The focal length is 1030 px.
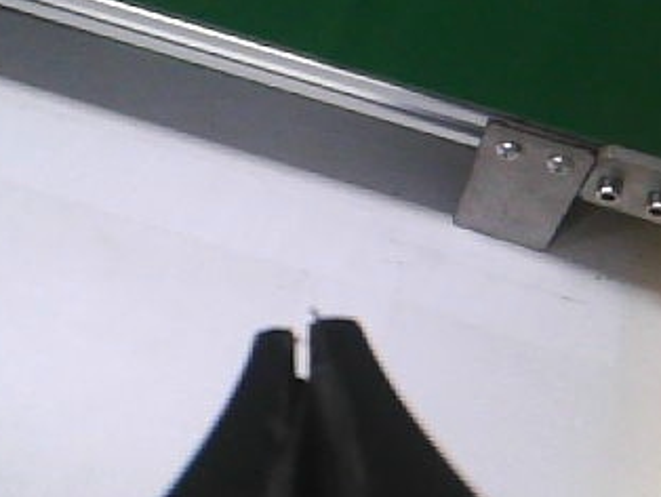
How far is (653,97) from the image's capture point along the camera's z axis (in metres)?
0.315

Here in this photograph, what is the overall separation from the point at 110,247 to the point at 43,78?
7.7cm

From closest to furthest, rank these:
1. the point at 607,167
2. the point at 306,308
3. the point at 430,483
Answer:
1. the point at 430,483
2. the point at 607,167
3. the point at 306,308

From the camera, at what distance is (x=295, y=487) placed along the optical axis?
87 mm

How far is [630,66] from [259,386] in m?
0.252

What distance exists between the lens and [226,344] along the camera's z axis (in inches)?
13.72

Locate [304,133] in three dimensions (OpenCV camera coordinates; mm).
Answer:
(-10, -43, 384)

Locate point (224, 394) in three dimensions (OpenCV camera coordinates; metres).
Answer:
(-0.034, 0.047, 0.342)

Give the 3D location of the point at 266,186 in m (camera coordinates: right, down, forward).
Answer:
(-0.023, -0.022, 0.374)

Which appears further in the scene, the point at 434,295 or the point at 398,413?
the point at 434,295

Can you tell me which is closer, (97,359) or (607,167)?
(607,167)

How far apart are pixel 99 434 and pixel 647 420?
0.175m

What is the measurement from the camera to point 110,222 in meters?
0.364

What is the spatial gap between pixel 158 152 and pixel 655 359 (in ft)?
0.609

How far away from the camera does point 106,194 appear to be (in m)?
0.368

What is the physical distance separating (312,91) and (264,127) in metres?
0.065

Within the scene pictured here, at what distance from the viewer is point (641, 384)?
352 mm

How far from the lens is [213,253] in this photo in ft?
1.186

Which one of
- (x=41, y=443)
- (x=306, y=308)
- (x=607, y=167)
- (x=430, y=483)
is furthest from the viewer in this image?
(x=306, y=308)

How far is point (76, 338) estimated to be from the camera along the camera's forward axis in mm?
346

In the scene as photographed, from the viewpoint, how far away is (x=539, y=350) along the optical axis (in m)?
0.355

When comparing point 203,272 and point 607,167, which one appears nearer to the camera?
point 607,167
